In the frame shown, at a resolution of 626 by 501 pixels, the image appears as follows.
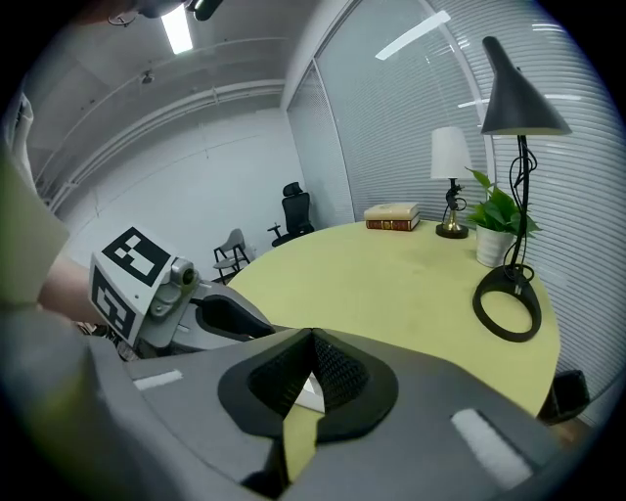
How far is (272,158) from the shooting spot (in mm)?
2106

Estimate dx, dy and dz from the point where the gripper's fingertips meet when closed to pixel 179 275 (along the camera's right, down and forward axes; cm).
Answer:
(-12.2, -3.1, 0.7)

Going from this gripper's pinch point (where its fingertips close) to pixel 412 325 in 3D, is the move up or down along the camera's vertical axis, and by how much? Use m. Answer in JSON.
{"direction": "down", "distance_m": 0.065}

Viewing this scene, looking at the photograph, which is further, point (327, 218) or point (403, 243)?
point (327, 218)

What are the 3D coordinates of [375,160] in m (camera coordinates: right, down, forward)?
(0.448, -0.662, 0.924)

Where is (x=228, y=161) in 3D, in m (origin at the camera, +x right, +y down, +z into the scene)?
(-1.323, -1.418, 1.915)

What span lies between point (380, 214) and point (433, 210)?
1.244ft

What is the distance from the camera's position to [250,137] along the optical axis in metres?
1.911

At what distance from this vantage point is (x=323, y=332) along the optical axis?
9.8 centimetres

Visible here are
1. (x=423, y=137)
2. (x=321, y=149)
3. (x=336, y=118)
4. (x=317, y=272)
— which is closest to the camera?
(x=317, y=272)

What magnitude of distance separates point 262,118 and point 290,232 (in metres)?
1.991

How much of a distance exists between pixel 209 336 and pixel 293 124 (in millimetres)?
2634

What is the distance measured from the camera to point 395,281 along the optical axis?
1.022 feet

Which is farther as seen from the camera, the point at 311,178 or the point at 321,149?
the point at 311,178

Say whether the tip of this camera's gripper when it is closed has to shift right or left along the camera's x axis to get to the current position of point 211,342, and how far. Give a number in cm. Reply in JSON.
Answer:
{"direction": "left", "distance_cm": 8.6}

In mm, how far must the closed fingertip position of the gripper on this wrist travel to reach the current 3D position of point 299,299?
240

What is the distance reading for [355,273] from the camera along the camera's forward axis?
38.4 centimetres

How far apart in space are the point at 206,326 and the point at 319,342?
0.111 metres

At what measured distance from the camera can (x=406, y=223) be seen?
21.67 inches

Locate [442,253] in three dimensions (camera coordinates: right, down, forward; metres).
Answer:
(0.377, 0.004, 0.350)

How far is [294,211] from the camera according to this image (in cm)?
220.9

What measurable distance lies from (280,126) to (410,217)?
261.0 cm

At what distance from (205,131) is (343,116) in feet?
7.280

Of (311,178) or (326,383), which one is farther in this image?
(311,178)

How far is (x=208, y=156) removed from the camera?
1.784m

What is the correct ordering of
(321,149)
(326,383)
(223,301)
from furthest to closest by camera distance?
(321,149), (223,301), (326,383)

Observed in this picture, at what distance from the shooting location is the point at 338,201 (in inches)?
61.97
